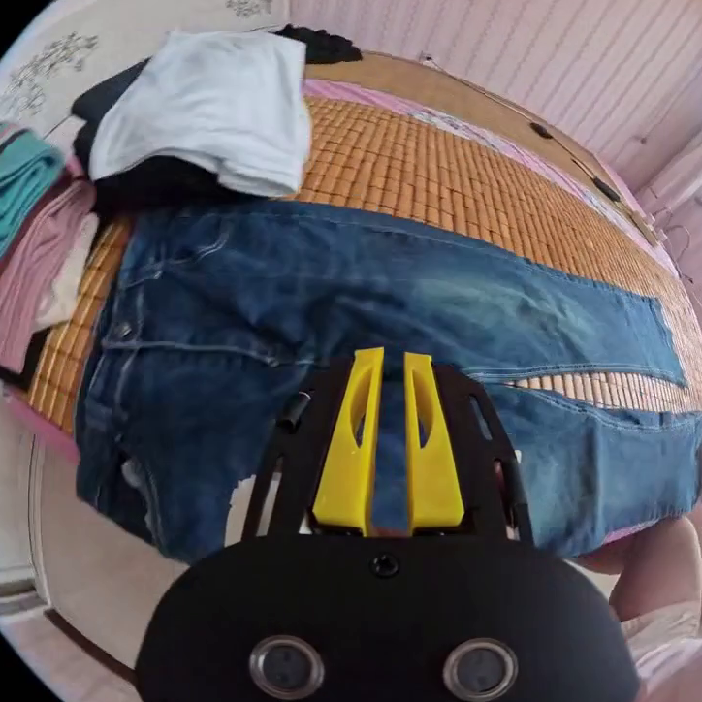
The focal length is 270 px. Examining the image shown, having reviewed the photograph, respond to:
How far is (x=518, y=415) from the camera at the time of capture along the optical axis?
0.288 meters

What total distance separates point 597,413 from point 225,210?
0.620 metres

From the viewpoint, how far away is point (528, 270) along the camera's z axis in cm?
40.9

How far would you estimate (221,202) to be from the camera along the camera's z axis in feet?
1.071

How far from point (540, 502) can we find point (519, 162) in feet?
2.992

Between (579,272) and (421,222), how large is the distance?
390mm

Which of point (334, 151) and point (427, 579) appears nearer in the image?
point (427, 579)

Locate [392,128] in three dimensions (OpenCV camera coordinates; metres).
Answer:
(0.081, -0.558, 0.548)

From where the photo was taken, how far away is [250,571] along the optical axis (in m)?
0.046

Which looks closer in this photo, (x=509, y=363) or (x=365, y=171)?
(x=509, y=363)

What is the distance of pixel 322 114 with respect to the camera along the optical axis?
532mm

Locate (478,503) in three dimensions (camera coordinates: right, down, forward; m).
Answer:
(0.032, 0.040, 0.059)

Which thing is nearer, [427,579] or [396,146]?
[427,579]

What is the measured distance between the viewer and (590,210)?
616mm

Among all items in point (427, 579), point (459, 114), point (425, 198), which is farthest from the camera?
point (459, 114)

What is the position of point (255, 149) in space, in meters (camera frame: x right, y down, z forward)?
(-0.124, -0.238, 0.270)

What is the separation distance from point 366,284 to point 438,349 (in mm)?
115

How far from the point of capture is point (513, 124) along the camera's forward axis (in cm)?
81.1

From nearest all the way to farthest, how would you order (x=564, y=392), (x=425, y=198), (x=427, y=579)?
(x=427, y=579) → (x=564, y=392) → (x=425, y=198)

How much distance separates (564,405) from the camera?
0.305 m

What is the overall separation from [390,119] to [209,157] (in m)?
0.580

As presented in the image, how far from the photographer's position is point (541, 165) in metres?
0.671

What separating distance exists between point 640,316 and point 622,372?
28.7cm
